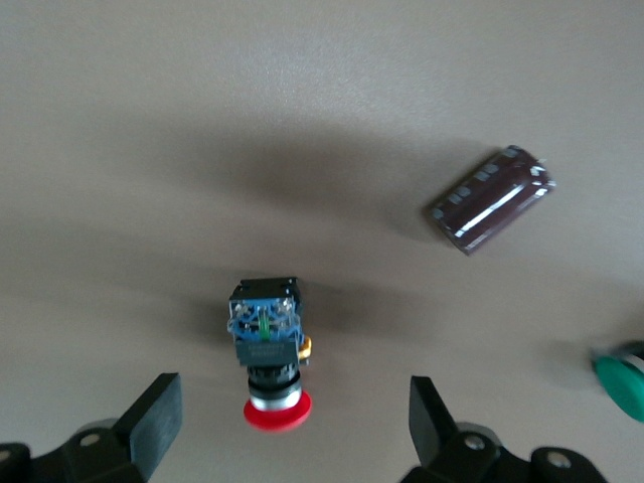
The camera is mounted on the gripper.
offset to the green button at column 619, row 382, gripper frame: Right 18 centimeters / down 3 centimeters / forward 5 centimeters.
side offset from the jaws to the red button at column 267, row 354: Left 2 centimeters.
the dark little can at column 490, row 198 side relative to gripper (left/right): Right.
